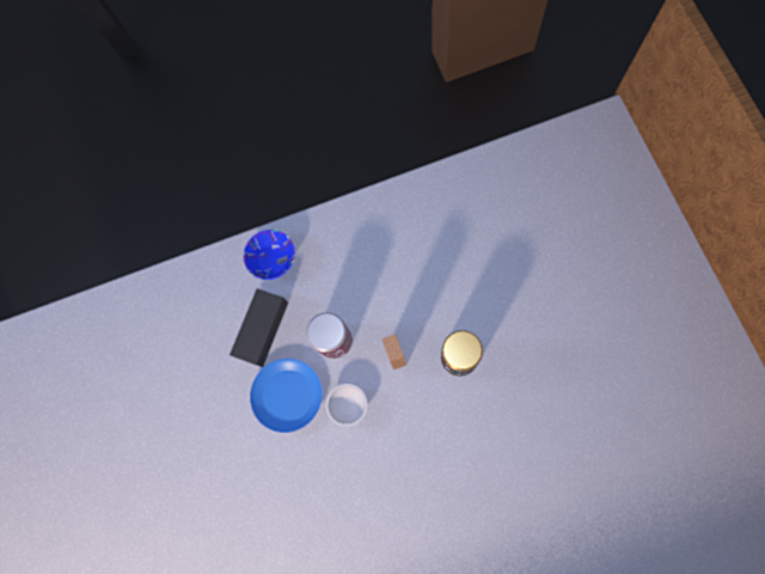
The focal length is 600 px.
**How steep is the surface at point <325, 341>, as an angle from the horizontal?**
0 deg

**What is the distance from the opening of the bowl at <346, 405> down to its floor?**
3 centimeters

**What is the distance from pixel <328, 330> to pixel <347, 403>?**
17 centimeters

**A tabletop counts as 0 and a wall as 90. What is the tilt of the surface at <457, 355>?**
0 deg

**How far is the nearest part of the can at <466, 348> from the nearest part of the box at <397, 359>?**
7 centimeters

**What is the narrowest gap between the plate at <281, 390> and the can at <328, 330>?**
3 centimeters

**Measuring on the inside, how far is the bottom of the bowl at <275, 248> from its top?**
3 centimeters

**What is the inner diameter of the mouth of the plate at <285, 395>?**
14 centimeters

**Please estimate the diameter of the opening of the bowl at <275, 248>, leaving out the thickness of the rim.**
10 centimeters

